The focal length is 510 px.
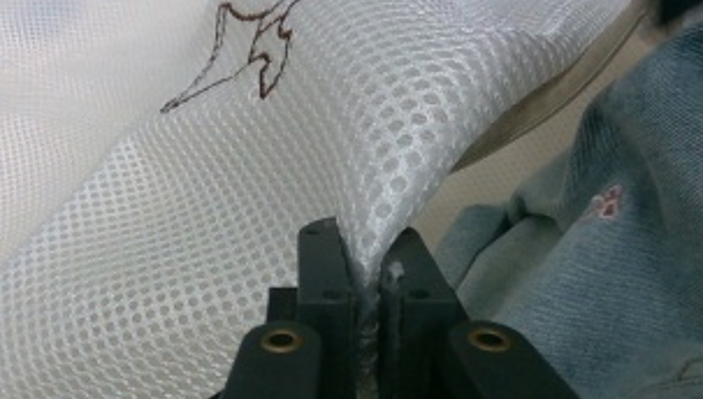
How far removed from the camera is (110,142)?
0.268 metres

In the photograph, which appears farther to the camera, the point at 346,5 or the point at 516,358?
the point at 346,5

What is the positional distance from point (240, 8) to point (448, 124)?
129 millimetres

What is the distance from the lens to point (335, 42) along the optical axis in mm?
149

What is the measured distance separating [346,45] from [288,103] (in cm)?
3.0

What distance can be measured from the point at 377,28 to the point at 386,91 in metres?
0.030

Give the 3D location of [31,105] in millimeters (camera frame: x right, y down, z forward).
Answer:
(-187, -55, 282)

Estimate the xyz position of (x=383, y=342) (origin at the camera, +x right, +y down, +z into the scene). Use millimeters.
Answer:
(5, 25, 86)

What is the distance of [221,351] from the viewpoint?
12.5 centimetres

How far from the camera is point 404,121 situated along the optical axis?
10.8cm

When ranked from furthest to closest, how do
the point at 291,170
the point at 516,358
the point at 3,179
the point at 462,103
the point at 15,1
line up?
1. the point at 15,1
2. the point at 3,179
3. the point at 291,170
4. the point at 462,103
5. the point at 516,358

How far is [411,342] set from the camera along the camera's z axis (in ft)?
0.255

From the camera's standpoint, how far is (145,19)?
12.97 inches

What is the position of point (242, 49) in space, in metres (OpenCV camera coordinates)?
(-0.041, -0.056, 0.191)

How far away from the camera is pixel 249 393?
0.196 feet

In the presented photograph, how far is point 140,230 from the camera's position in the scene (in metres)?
0.174

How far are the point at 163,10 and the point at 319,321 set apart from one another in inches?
12.56

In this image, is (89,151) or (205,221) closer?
(205,221)

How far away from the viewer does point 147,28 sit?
323mm

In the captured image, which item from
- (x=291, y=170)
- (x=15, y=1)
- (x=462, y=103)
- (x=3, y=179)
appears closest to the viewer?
(x=462, y=103)

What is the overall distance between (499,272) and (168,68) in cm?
22.3

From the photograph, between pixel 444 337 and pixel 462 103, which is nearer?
pixel 444 337

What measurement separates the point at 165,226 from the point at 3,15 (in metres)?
0.268
